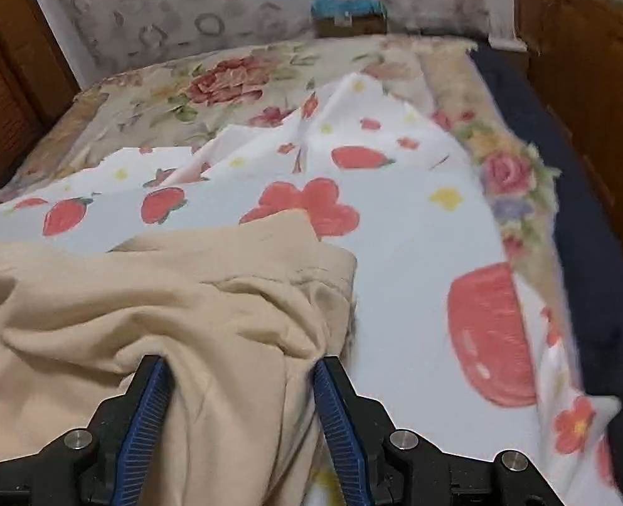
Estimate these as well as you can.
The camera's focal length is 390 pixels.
| the surface at column 283, row 393 range from camera | 0.12 m |
| the surface at column 196, row 93 depth (from camera) | 0.99 m |
| 3D dist the surface at column 313, row 292 to the surface at column 118, row 29 | 2.13 m |
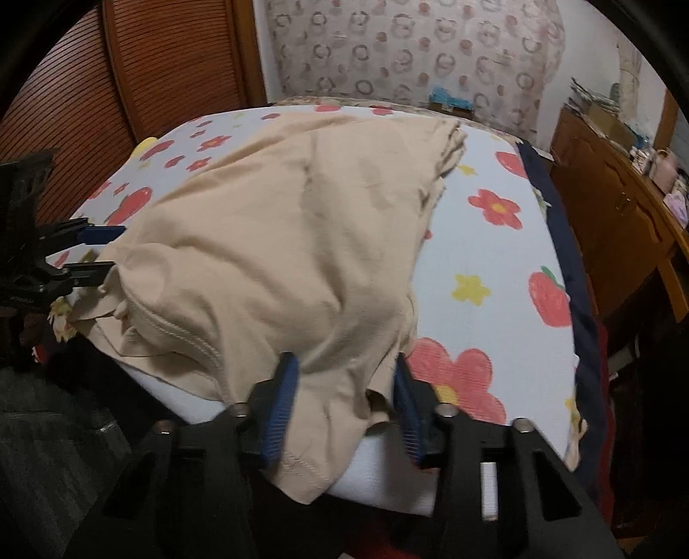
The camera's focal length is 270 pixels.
| the surface at column 532, row 173 range from camera | 0.75 m |
| the surface at column 321, row 206 depth (from camera) | 0.16 m |
| 3D dist the surface at column 260, row 352 to the surface at column 463, row 81 | 2.13 m |
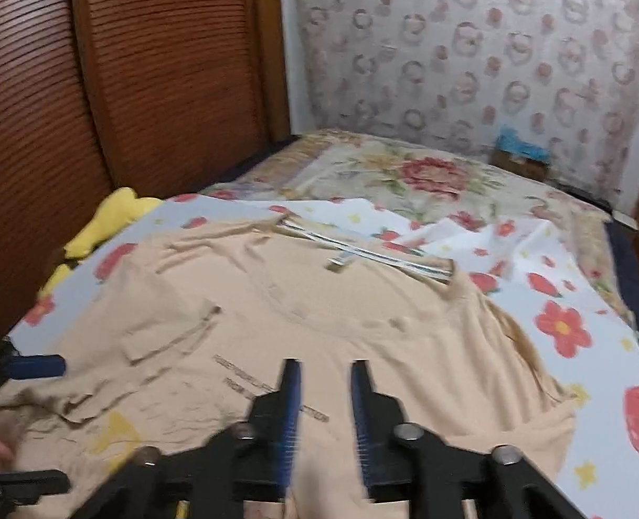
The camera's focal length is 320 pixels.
| the surface at column 347, row 174 range from camera | 1.09 m |
| the surface at column 287, row 180 depth (from camera) | 1.01 m |
| 3D dist the surface at column 347, row 174 to the surface at column 429, row 34 | 1.19 m |
